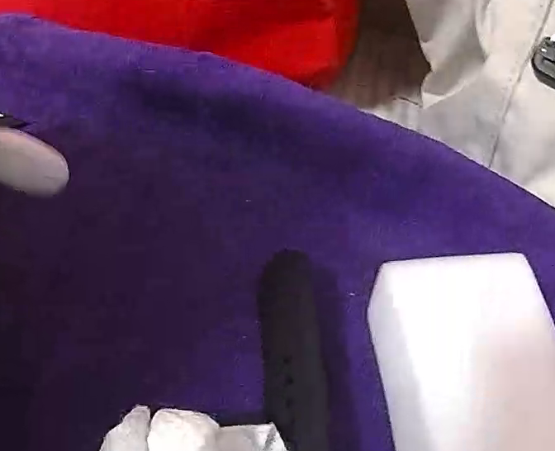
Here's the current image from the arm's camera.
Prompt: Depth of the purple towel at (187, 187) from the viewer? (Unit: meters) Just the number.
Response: 0.188

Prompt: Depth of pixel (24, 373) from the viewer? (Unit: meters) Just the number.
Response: 0.138

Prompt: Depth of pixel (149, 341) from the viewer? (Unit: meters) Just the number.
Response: 0.151

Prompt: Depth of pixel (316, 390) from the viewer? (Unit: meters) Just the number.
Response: 0.139

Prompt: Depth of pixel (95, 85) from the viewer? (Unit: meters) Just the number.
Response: 0.203

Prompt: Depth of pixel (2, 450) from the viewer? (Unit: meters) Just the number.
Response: 0.122

